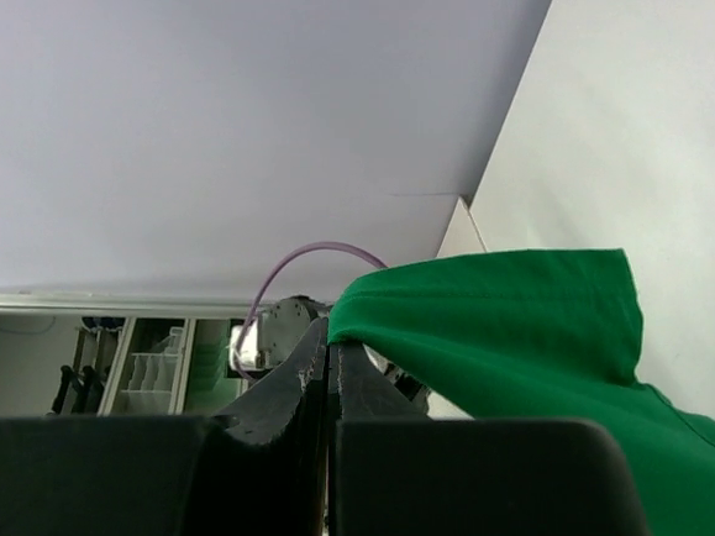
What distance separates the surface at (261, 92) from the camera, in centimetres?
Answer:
68.7 cm
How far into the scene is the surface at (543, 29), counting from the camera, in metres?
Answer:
0.620 m
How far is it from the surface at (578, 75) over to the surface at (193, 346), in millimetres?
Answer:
2200 mm
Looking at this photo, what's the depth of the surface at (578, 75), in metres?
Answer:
0.543 m
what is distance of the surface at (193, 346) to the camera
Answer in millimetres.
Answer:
2381 mm
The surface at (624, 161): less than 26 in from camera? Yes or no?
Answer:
Yes
